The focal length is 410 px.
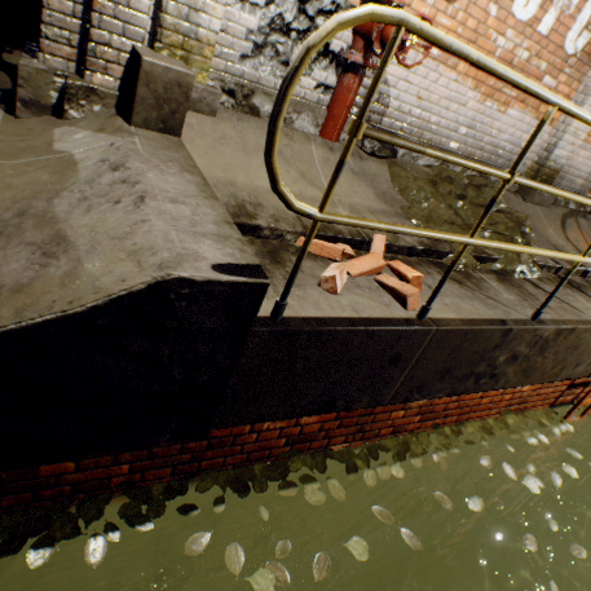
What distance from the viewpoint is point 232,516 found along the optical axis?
308 centimetres

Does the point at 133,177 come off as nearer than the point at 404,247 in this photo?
Yes

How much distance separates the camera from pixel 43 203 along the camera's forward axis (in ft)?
6.34

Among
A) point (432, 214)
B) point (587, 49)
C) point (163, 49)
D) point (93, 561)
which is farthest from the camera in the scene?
point (587, 49)

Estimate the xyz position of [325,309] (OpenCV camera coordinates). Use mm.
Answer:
(156, 68, 2212)

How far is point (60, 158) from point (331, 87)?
97.4 inches

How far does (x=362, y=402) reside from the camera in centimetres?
271

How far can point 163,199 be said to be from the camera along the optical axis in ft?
6.37

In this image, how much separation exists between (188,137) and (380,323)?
6.31 ft

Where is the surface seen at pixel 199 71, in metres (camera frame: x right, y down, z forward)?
(-0.73, -1.71, 3.01)

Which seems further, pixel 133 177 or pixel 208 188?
pixel 208 188

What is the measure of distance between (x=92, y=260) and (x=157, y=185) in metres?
0.63

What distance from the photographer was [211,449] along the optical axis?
2.43 metres

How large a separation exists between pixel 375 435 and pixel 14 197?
2826 mm

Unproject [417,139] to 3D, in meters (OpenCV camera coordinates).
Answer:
(1.34, -1.74, 4.50)

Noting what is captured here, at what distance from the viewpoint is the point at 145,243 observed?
1620mm

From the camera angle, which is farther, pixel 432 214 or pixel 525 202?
pixel 525 202

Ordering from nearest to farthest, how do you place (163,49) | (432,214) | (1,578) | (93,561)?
(93,561) → (1,578) → (163,49) → (432,214)

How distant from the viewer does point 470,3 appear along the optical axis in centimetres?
376

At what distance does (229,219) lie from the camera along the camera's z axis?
2.03 metres

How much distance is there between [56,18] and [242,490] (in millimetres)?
3317

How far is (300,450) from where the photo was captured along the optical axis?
2.90 metres

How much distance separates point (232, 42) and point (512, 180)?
2.39m
